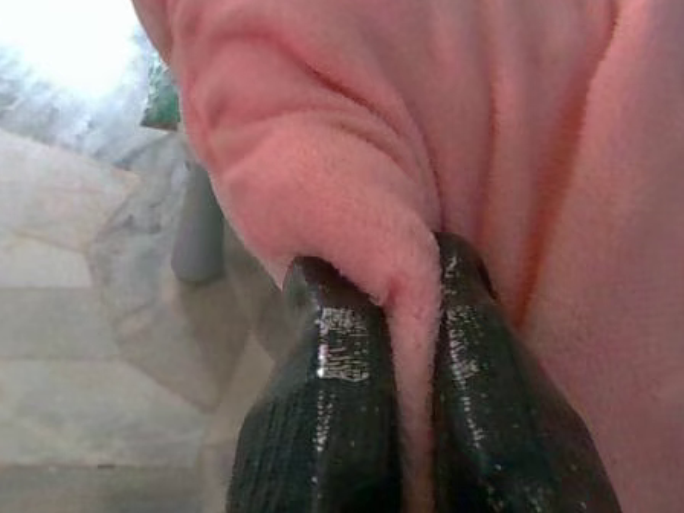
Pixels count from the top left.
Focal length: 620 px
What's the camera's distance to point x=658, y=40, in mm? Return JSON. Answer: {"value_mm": 114}
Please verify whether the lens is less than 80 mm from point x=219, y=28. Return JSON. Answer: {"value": false}
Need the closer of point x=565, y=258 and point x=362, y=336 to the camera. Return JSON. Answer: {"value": "point x=362, y=336"}
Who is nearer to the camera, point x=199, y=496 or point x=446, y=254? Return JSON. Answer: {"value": "point x=446, y=254"}
